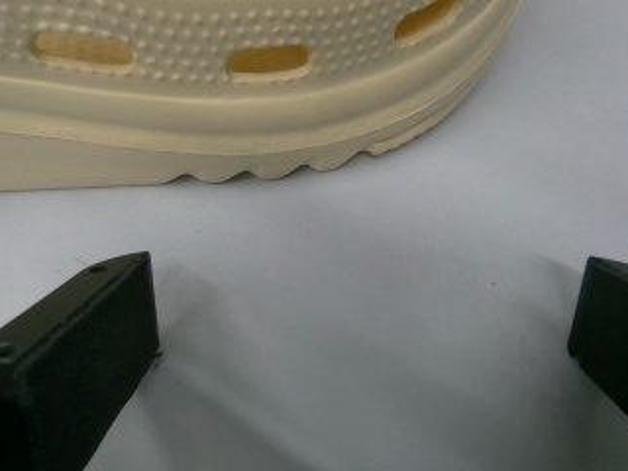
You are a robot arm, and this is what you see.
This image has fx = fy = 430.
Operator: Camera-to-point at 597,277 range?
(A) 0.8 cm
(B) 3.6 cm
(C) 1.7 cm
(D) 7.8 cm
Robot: (D) 7.8 cm
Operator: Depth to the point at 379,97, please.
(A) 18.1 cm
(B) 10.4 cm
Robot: (B) 10.4 cm
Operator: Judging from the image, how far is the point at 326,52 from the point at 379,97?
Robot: 1.9 cm
